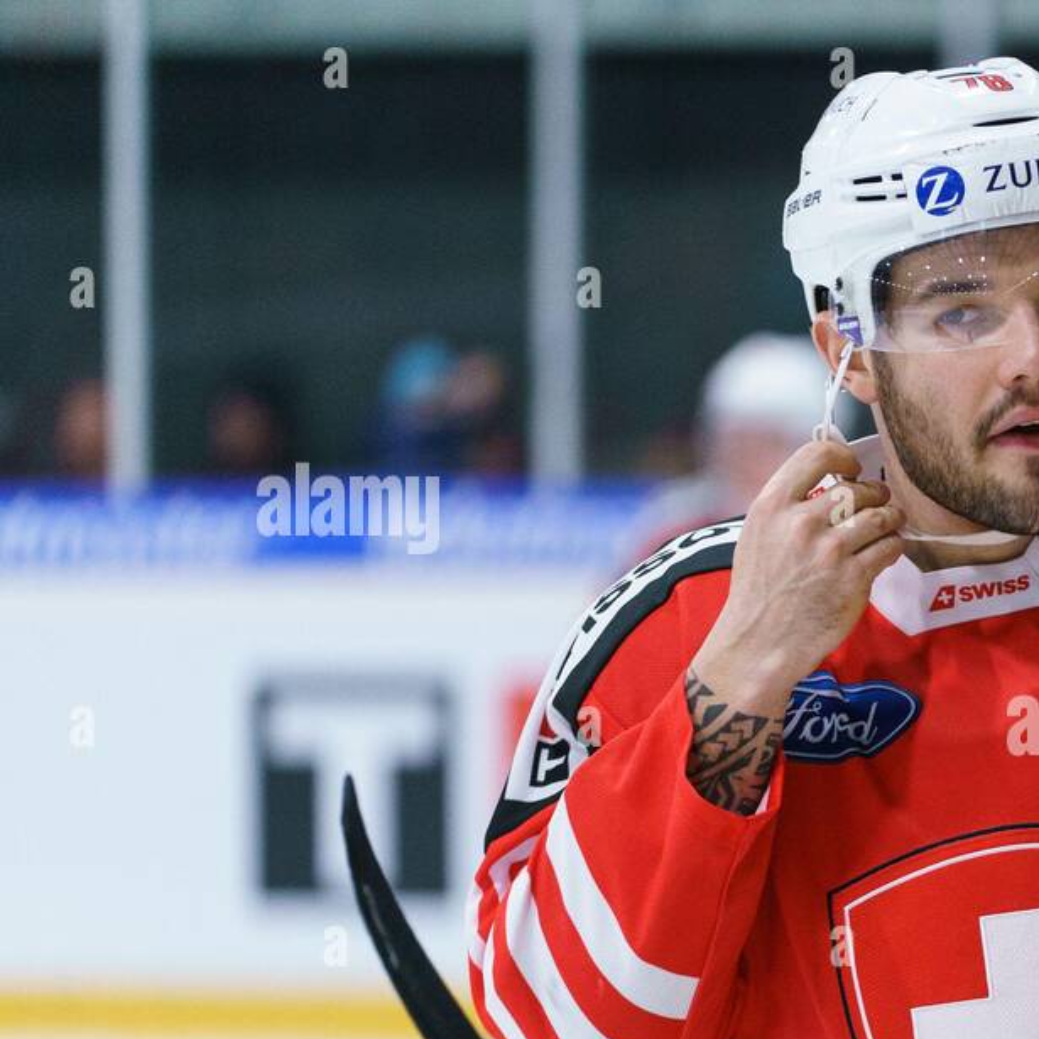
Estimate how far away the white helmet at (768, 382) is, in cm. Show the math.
Edges: (701, 393), (834, 393)
Physical size ≈ 17.1 cm
Size in the image = 834 - 701 = 133 px
Focal length ≈ 5940 px
Depth = focal length · physical size / size in the image = 5940 · 17.1 / 133 = 763.7 cm
